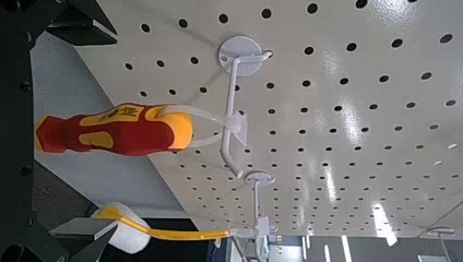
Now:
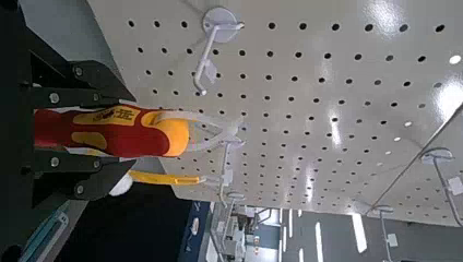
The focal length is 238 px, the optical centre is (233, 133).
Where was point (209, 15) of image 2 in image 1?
[225, 47]
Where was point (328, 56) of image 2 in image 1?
[383, 78]
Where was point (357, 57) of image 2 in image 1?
[424, 76]
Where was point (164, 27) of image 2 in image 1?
[169, 66]
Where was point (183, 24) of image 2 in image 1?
[193, 60]
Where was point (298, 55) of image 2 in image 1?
[344, 81]
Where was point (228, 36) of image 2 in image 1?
[253, 69]
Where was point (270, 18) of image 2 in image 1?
[306, 41]
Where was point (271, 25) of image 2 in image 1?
[308, 50]
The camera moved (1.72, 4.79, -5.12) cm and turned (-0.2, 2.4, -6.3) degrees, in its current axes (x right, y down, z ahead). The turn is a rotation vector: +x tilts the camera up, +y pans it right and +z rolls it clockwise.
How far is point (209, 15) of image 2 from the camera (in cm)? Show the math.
Same point in image 1: (225, 47)
Lens distortion: small
Corrected for the turn = (225, 47) rotated by (0.2, -2.4, 6.3) degrees = (225, 45)
Disparity in y = 45 - 15 = 30 px
Pixels from centre = 45 - 133 = -88 px
Depth = (focal length * move down - pixels from centre * move ahead) / disparity = (238 * 4.79 - (-88) * (-5.12)) / 30 = (1140.02 - 450.56) / 30 = 689.46 / 30 = 23.0 cm
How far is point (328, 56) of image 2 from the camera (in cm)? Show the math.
Same point in image 1: (383, 78)
Lens distortion: small
Corrected for the turn = (383, 78) rotated by (0.2, -2.4, 6.3) degrees = (375, 94)
Disparity in x = 375 - 328 = 47 px
Pixels from centre = 375 - 233 = 142 px
Depth = (focal length * move right - pixels from centre * move ahead) / disparity = (238 * 1.72 - 142 * (-5.12)) / 47 = (409.36 - (-727.04)) / 47 = 1136.4 / 47 = 24.2 cm
